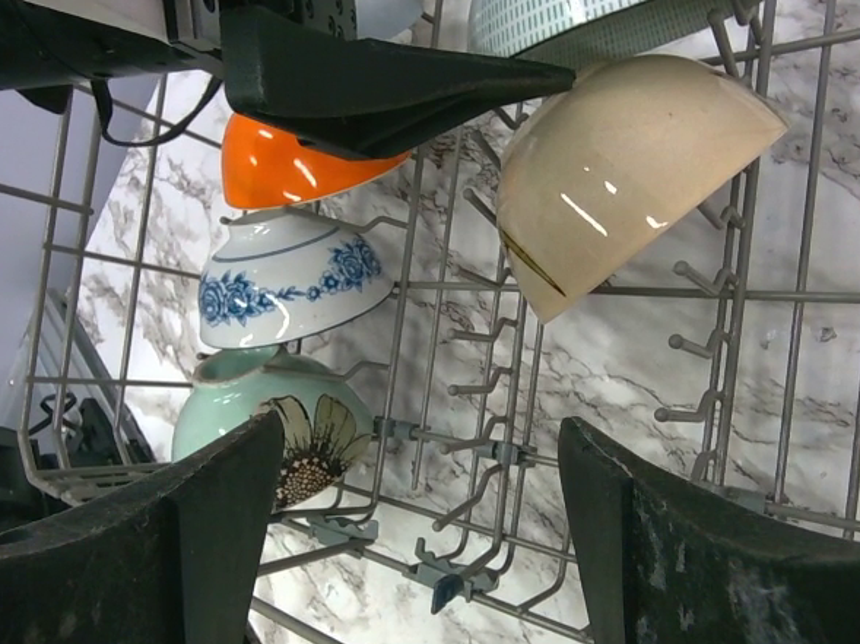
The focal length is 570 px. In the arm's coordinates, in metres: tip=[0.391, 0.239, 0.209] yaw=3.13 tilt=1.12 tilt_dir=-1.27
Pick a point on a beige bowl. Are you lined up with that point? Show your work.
Beige bowl: at (615, 159)
Going straight down, the gripper lands at: (625, 433)
Gap right in the image ≈ 0.042 m
Gap up in the image ≈ 0.085 m
Image right, in the arm's axes = (cos(yaw), sin(yaw)) = (cos(3.13), sin(3.13)) = (-1.000, 0.012)
Image up, in the arm's axes = (-sin(yaw), cos(yaw)) = (-0.012, -1.000)
Move = gap right · image right + gap up · image up = 0.042 · (-1.000, 0.012) + 0.085 · (-0.012, -1.000) = (-0.043, -0.084) m
New position = tip + move = (0.391, 0.239) + (-0.043, -0.084) = (0.348, 0.155) m
Length of the move = √((-0.043)² + (-0.084)²) = 0.094 m
Lined up (within 0.02 m)? 0.094 ≥ 0.02, so no
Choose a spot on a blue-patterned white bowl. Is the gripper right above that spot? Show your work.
Blue-patterned white bowl: at (291, 276)
Going straight down, the gripper lands at: (625, 433)
Gap right in the image ≈ -0.132 m
Gap up in the image ≈ 0.082 m
Image right, in the arm's axes = (cos(yaw), sin(yaw)) = (cos(3.13), sin(3.13)) = (-1.000, 0.012)
Image up, in the arm's axes = (-sin(yaw), cos(yaw)) = (-0.012, -1.000)
Move = gap right · image right + gap up · image up = -0.132 · (-1.000, 0.012) + 0.082 · (-0.012, -1.000) = (0.131, -0.084) m
New position = tip + move = (0.391, 0.239) + (0.131, -0.084) = (0.522, 0.155) m
Length of the move = √(0.131² + (-0.084)²) = 0.156 m
Lined up (within 0.02 m)? 0.156 ≥ 0.02, so no
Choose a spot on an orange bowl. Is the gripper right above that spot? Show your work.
Orange bowl: at (270, 171)
Going straight down, the gripper lands at: (625, 433)
Gap right in the image ≈ -0.142 m
Gap up in the image ≈ 0.139 m
Image right, in the arm's axes = (cos(yaw), sin(yaw)) = (cos(3.13), sin(3.13)) = (-1.000, 0.012)
Image up, in the arm's axes = (-sin(yaw), cos(yaw)) = (-0.012, -1.000)
Move = gap right · image right + gap up · image up = -0.142 · (-1.000, 0.012) + 0.139 · (-0.012, -1.000) = (0.140, -0.141) m
New position = tip + move = (0.391, 0.239) + (0.140, -0.141) = (0.531, 0.098) m
Length of the move = √(0.140² + (-0.141)²) = 0.199 m
Lined up (within 0.02 m)? 0.199 ≥ 0.02, so no
